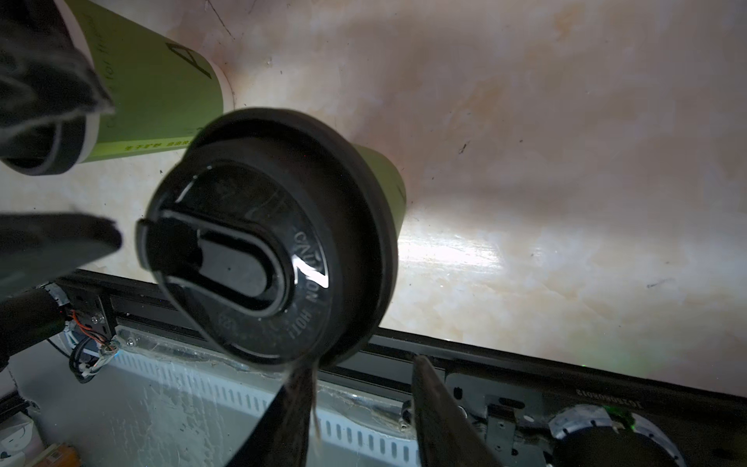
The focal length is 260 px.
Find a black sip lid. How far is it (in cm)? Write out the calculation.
Position in the image: (268, 237)
Opposite edges: (179, 163), (380, 319)
Size in the image = √((380 - 179)² + (319 - 163)²) = 254 px
Actual size ≈ 7.6 cm
Distance from the camera = focal length · actual size / size in the image = 260 · 7.6 / 254 = 7.8 cm
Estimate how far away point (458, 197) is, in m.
0.171
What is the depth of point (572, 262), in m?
0.159
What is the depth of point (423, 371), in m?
0.085
